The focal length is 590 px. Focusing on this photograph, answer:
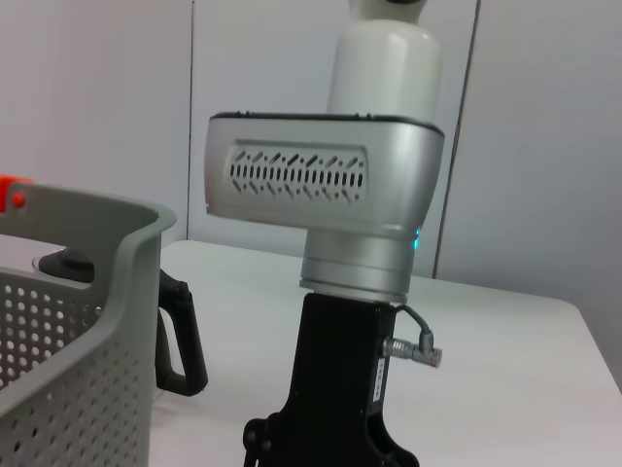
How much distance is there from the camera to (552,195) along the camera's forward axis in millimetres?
800

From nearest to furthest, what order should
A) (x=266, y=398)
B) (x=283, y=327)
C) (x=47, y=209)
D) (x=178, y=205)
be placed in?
(x=47, y=209) → (x=266, y=398) → (x=283, y=327) → (x=178, y=205)

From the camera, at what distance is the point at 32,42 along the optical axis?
1.866 ft

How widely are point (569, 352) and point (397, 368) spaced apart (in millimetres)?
209

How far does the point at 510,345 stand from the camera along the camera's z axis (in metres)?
0.658

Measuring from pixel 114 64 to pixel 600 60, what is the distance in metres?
0.596

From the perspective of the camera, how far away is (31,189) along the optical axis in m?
0.373

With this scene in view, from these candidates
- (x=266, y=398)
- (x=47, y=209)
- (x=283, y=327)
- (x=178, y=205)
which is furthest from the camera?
(x=178, y=205)

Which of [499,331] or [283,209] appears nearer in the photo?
[283,209]

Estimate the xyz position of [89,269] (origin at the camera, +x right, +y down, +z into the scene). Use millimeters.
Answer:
(-161, 24, 446)

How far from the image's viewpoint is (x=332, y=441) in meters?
0.260

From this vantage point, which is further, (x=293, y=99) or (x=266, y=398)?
(x=293, y=99)

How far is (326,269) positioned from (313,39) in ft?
2.081

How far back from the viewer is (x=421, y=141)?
0.773 feet

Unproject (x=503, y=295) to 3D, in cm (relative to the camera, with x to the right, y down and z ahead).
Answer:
(26.9, 7.9, 80.7)

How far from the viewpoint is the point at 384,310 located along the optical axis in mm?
252

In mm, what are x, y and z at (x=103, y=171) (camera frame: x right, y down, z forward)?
(-240, -78, 710)

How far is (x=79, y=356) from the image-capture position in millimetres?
247

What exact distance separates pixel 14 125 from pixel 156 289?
0.333m

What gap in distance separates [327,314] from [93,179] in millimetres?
515

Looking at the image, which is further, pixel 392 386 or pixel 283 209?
pixel 392 386

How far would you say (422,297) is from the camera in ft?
2.536

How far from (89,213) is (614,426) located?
0.468 m
